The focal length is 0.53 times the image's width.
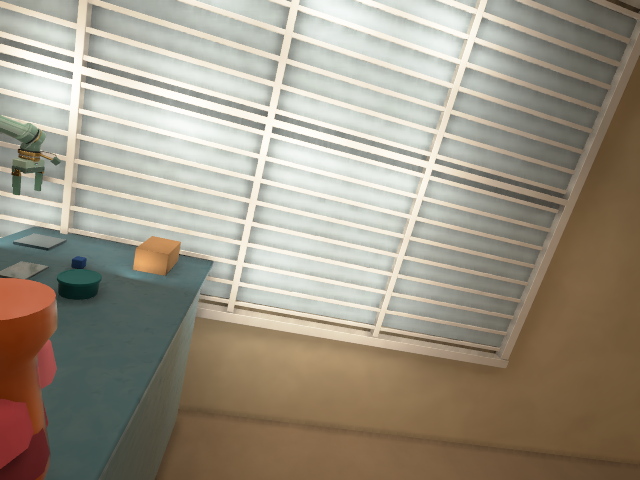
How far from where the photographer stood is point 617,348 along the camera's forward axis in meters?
2.118

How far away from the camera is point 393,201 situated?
1.667 meters

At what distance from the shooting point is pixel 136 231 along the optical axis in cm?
156.3

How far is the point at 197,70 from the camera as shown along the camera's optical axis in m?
1.422

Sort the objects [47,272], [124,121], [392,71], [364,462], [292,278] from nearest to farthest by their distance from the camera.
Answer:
[47,272], [124,121], [392,71], [292,278], [364,462]

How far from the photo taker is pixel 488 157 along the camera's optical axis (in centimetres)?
166.6

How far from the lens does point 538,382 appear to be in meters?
2.115

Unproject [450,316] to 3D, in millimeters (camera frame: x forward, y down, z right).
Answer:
(1876, 411, 702)

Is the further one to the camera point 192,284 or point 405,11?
point 405,11

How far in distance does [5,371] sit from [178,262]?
1.137 meters

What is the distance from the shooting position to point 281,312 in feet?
5.640

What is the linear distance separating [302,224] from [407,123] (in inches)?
25.76

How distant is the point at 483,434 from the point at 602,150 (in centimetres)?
176.2

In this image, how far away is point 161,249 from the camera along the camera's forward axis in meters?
1.360

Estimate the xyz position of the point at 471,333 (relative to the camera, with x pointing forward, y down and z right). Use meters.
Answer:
(1.921, 0.515, 0.834)

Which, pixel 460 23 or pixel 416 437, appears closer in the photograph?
pixel 460 23

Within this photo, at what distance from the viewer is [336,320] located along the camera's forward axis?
1767 mm

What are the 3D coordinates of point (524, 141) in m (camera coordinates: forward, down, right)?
(1.666, -0.470, 0.976)

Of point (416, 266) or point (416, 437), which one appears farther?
point (416, 437)

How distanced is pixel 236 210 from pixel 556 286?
1782 mm

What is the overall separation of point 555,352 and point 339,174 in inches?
66.63

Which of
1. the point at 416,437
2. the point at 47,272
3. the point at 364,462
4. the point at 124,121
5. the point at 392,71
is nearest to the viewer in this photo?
the point at 47,272

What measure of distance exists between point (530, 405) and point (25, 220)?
2.854m
